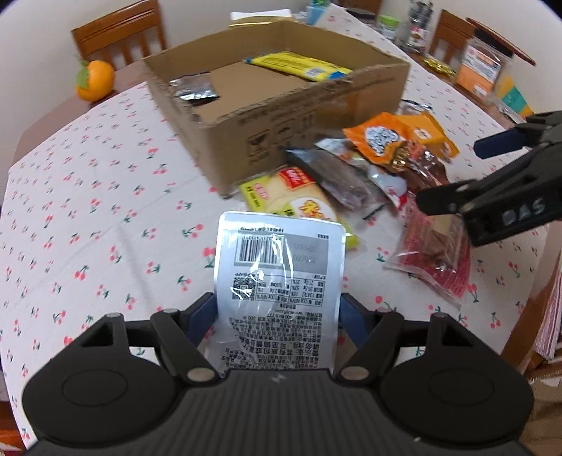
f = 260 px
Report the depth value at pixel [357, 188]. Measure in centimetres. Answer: Approx. 19.6 cm
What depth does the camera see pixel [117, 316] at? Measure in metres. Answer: Approx. 0.084 m
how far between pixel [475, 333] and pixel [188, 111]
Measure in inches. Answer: Approx. 10.8 in
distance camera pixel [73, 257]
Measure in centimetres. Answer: Approx. 18.9 cm
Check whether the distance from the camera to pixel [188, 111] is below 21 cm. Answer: Yes
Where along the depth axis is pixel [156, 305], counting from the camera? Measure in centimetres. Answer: Approx. 17.1 cm
